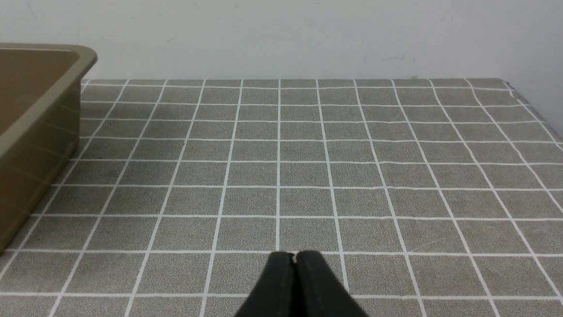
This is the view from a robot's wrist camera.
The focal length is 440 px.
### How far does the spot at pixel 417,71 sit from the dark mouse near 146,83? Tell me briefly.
I don't see a dark mouse.

